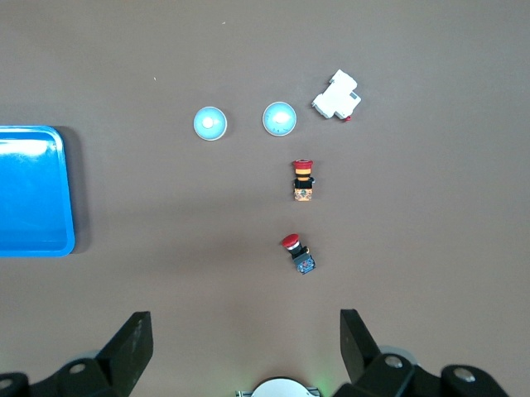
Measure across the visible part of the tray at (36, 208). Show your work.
True size ≈ 26.1 cm
Opposite edges: (37, 126), (37, 255)
Apparent size = 255 - 126 = 129 px
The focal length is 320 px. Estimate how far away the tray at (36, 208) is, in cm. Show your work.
Depth = focal length * true size / apparent size = 320 * 26.1 / 129 = 64.7 cm
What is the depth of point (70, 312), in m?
0.71
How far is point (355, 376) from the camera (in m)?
0.12
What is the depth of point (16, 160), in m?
0.64
